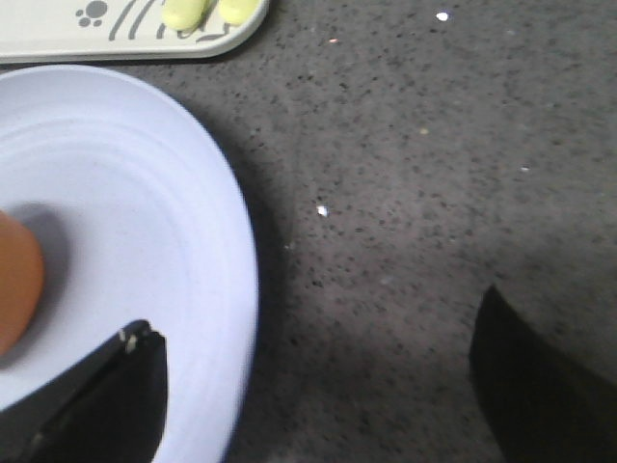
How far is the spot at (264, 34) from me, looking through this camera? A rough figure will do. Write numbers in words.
Twenty-four centimetres.
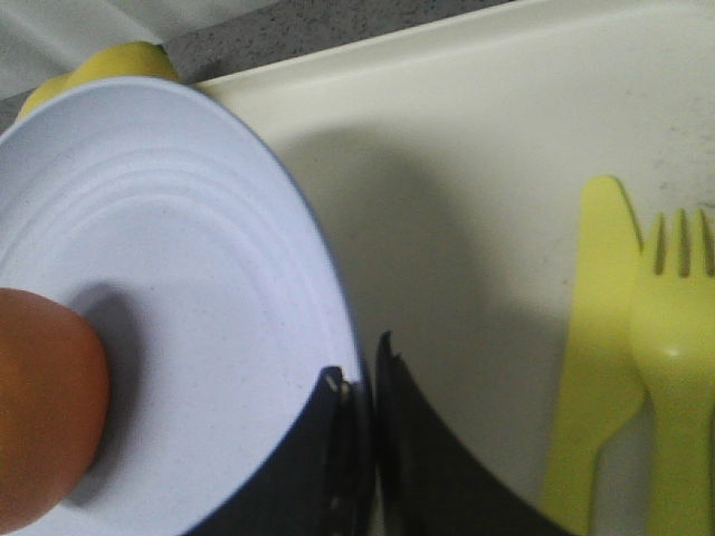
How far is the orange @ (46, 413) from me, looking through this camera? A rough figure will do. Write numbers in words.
Sixteen centimetres.
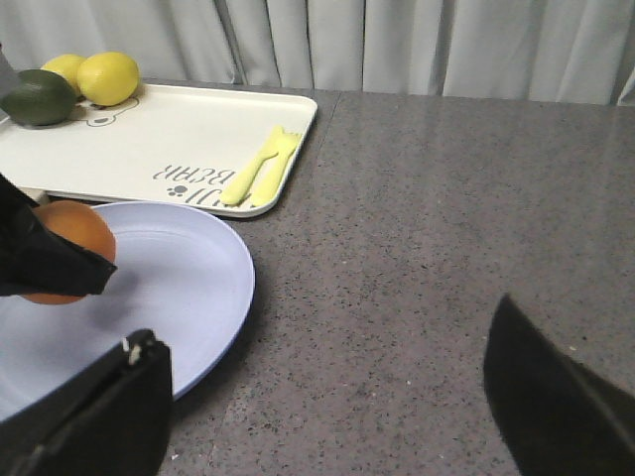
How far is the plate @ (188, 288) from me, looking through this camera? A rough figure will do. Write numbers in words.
Thirty-nine centimetres.
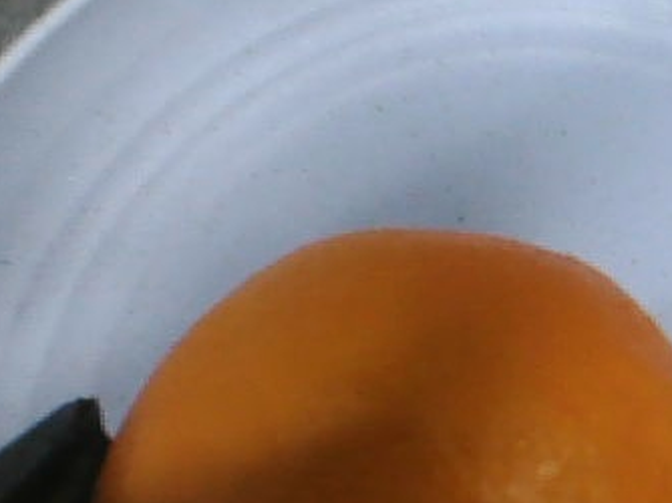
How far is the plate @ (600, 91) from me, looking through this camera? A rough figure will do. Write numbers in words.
Nineteen centimetres.
